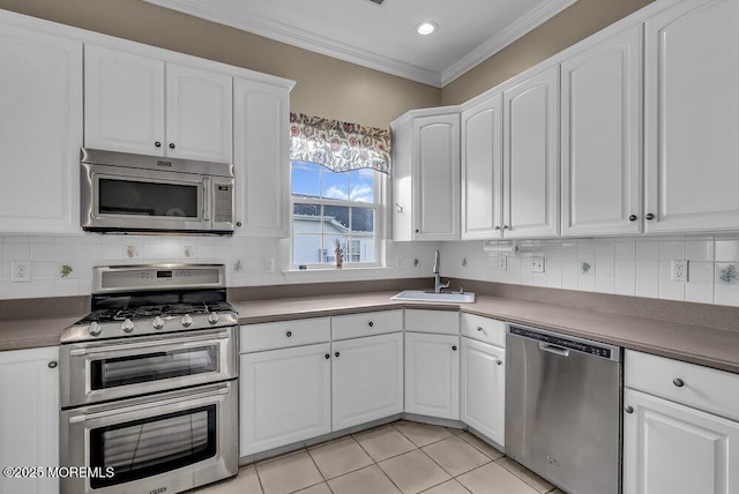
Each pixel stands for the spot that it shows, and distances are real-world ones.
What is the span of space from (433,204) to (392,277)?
777 mm

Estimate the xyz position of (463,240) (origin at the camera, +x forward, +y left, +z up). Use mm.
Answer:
(2969, -781, 53)

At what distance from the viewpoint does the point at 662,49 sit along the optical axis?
1.61 metres

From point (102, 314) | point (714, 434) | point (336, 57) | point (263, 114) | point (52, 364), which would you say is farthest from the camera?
point (336, 57)

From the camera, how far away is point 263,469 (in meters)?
2.05

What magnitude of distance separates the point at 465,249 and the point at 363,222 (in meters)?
0.95

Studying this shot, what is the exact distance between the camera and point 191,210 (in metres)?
2.13

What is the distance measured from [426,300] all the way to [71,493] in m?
2.16

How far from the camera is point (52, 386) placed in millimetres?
1603

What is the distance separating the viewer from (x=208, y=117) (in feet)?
7.20

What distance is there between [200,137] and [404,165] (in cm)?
157

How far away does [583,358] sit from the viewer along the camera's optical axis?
1675mm

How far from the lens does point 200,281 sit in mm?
2363

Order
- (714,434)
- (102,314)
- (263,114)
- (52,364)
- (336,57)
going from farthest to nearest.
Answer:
(336,57), (263,114), (102,314), (52,364), (714,434)

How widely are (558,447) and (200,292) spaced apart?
2267 mm

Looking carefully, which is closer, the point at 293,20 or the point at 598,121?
the point at 598,121

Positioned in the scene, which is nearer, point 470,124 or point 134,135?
point 134,135

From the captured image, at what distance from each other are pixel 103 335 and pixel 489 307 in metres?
2.13

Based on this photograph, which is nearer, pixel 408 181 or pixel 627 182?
pixel 627 182

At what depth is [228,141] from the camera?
88.6 inches

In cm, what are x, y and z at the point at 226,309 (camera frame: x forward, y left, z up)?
(209, 83, -37)

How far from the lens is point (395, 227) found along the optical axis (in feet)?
10.4

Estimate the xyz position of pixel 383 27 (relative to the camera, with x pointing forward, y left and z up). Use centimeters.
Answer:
(270, -11, 166)
